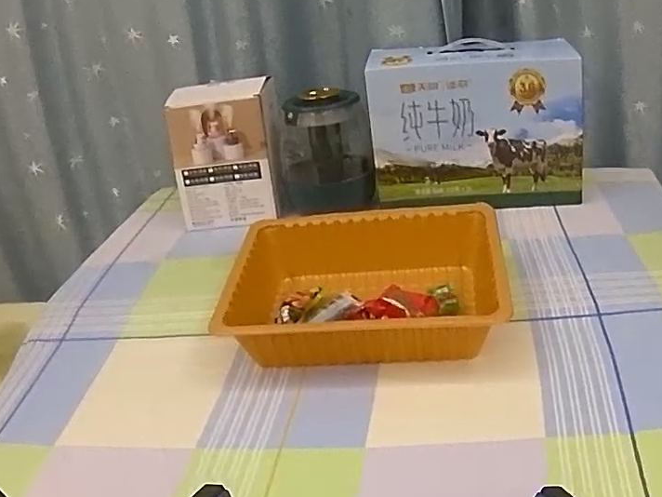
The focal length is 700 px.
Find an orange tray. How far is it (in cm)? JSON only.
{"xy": [432, 246], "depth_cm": 76.1}
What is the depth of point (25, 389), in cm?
67.2
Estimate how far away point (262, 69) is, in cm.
104.1
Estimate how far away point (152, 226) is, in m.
0.974
